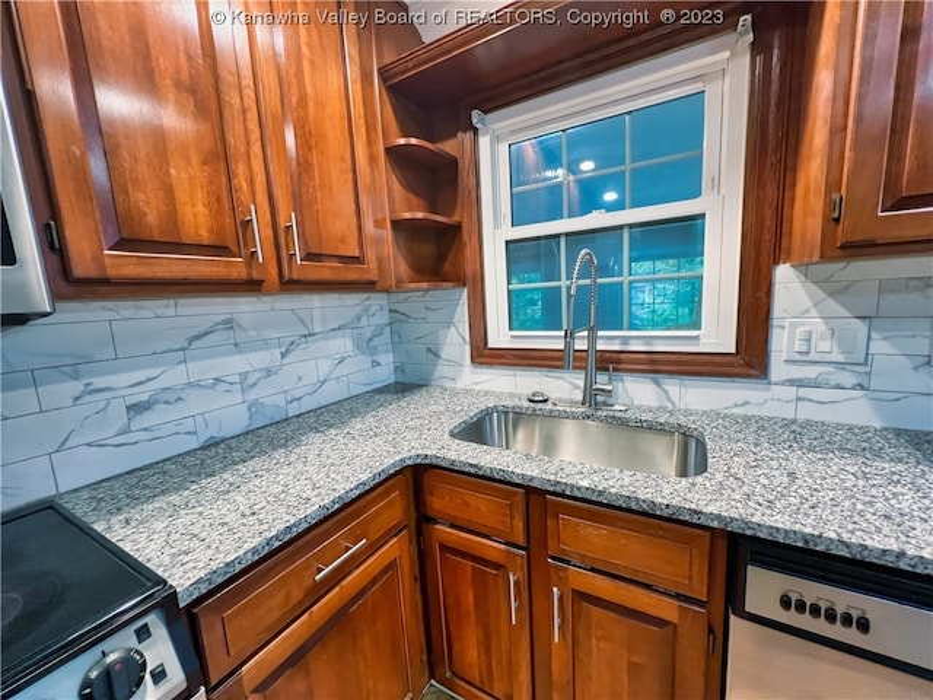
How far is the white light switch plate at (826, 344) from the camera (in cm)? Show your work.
Edge pixels: (783, 341), (868, 341)
Actual span ≈ 23.7 cm
Span in pixels = 868 - 783 = 85 px
Focal length ≈ 380 px
Distance = focal length × actual span / span in pixels = 380 × 23.7 / 85 = 106.0 cm
